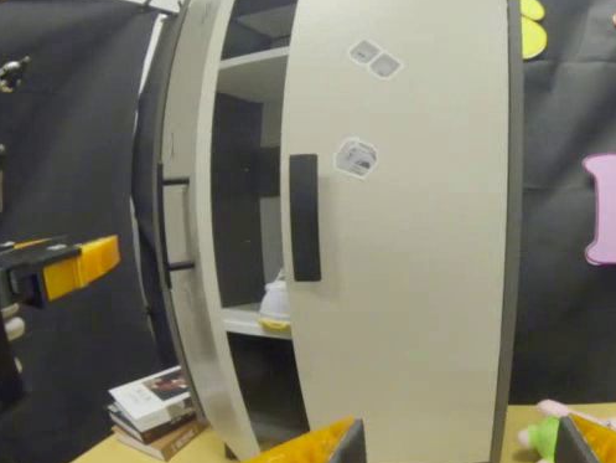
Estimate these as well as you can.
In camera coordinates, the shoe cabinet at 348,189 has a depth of 436 mm.
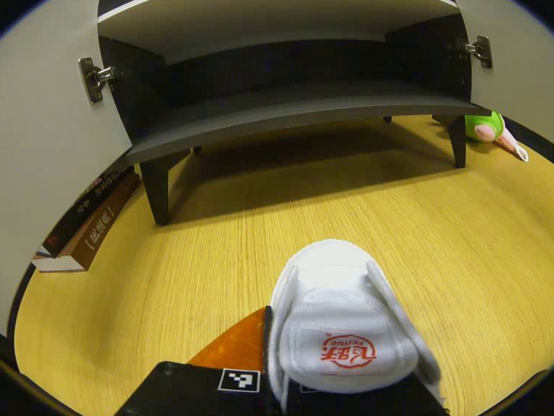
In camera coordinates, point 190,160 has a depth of 483 mm.
